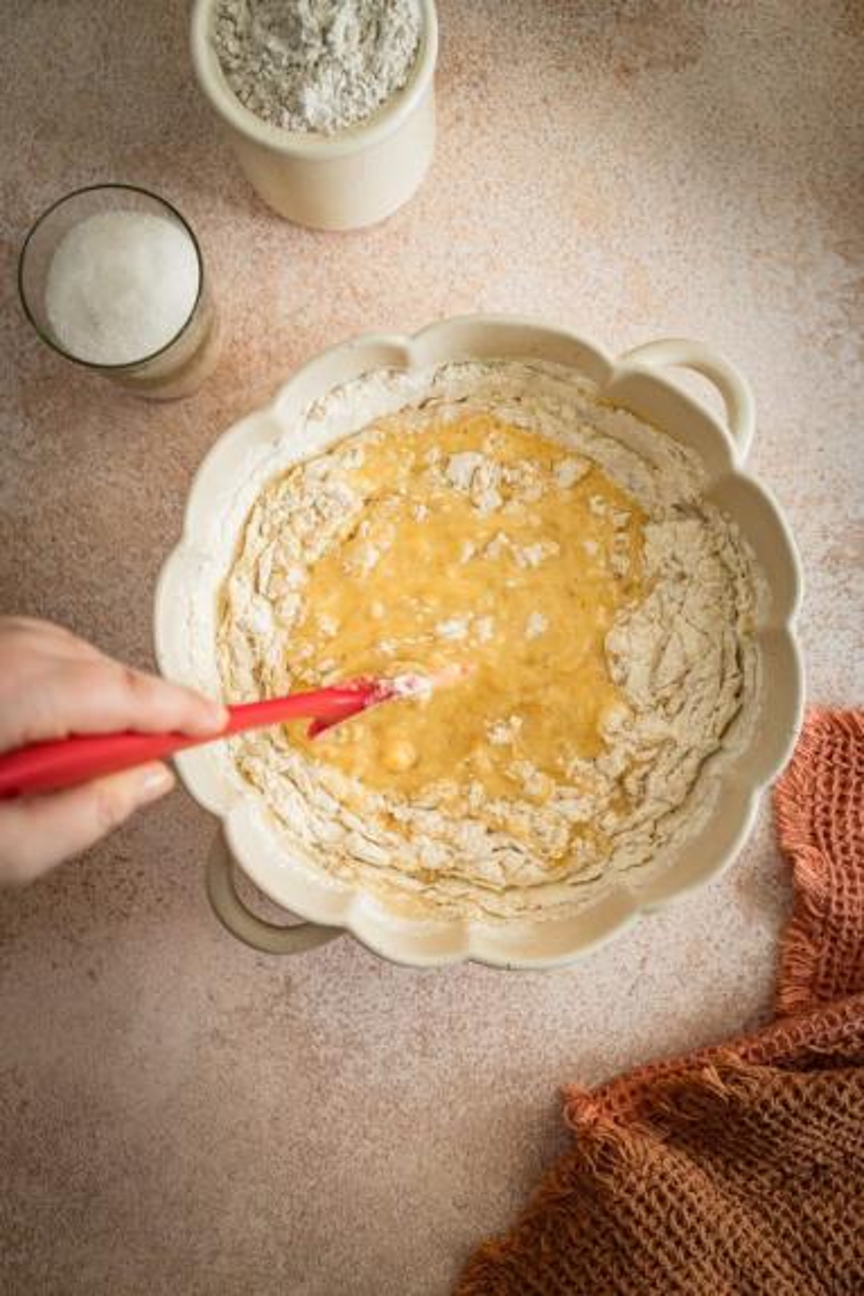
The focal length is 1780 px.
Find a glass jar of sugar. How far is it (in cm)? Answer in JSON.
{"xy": [122, 290], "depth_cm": 77.6}
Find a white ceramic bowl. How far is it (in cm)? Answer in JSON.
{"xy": [215, 556], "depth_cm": 75.1}
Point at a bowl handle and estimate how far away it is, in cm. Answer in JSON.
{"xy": [249, 920], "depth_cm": 74.2}
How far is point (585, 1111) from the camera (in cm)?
81.5
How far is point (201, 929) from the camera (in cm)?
83.1
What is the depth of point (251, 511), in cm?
76.1
